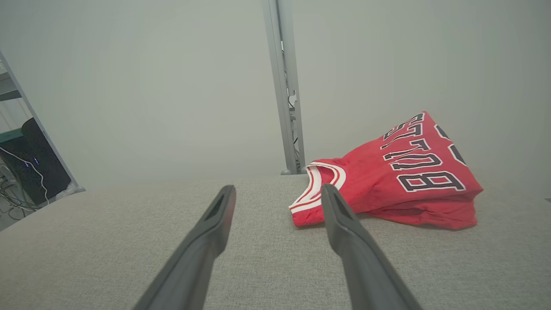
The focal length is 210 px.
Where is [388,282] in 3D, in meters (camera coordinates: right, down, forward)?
(0.032, 0.037, 0.060)

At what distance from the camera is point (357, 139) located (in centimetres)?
68.3

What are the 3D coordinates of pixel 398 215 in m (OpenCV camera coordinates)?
(0.157, 0.079, 0.270)

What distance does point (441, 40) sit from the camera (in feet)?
1.75

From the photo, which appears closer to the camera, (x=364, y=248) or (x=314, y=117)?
(x=364, y=248)

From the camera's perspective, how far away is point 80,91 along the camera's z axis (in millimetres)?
721

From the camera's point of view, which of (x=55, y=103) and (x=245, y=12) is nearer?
(x=245, y=12)

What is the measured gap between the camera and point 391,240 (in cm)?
24.5

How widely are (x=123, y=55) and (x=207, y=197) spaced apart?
0.58 meters

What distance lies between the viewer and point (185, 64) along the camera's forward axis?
64.8cm

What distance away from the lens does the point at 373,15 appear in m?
0.54

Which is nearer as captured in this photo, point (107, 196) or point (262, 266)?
point (262, 266)

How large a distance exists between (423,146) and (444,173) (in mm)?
49

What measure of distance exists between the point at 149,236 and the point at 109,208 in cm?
19.5

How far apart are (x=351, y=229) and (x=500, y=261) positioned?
241 mm

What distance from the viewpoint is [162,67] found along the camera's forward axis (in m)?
0.66

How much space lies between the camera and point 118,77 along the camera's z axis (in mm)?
688
